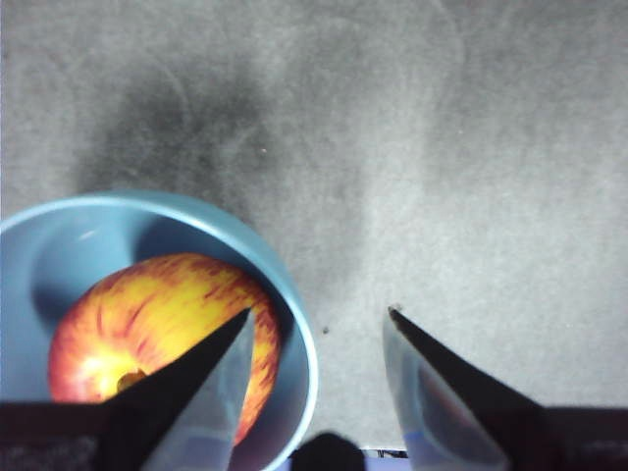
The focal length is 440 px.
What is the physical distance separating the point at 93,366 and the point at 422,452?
10.2 centimetres

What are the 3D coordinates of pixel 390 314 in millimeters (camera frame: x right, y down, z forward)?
(19, 23, 125)

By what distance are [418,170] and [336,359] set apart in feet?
0.322

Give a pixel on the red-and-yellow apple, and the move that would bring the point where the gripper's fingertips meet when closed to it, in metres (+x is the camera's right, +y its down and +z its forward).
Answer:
(148, 314), offset (-0.053, -0.001, 0.001)

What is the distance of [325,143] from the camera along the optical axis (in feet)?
0.579

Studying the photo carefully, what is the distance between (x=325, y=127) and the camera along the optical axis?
0.174 metres

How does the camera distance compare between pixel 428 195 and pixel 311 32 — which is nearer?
pixel 311 32

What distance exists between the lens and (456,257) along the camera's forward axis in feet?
0.634

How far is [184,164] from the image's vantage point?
0.592ft

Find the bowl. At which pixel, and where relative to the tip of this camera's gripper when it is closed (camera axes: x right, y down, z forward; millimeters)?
(59, 245), offset (-100, -21, 36)

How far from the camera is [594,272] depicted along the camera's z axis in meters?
0.195

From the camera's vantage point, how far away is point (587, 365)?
8.32 inches

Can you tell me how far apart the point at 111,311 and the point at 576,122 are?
0.181 metres

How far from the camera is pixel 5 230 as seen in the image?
0.131m

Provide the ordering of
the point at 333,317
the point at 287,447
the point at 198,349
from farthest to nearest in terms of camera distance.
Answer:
the point at 333,317, the point at 287,447, the point at 198,349

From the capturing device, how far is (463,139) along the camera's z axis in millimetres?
176

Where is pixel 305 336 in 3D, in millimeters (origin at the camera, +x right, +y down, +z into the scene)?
(-5, 31, 136)

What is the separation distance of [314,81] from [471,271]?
0.344ft

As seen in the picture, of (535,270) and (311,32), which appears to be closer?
(311,32)
